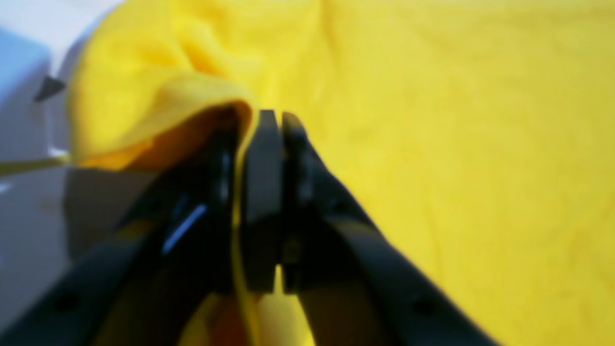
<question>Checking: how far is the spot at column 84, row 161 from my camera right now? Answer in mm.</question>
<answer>105</answer>
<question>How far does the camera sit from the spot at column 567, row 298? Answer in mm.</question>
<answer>176</answer>
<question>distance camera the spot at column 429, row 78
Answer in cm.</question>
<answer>15.7</answer>
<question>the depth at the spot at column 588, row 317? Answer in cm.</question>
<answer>18.0</answer>
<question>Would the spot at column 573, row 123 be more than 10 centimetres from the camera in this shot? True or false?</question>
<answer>true</answer>
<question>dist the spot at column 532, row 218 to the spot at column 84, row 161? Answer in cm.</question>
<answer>15.9</answer>
